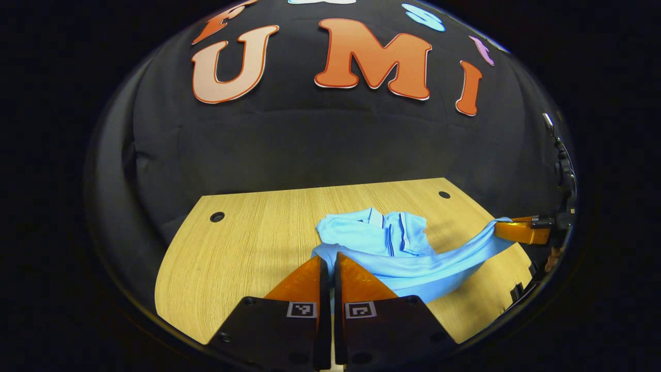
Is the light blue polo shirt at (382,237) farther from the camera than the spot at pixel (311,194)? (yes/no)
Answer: No
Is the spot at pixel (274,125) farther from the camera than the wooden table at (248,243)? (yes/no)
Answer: Yes
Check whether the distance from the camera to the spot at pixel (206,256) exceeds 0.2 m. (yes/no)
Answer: Yes
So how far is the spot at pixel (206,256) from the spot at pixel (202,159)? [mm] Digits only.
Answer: 371
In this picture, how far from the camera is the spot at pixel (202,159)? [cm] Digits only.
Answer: 44.7
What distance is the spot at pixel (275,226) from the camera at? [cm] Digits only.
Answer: 43.8
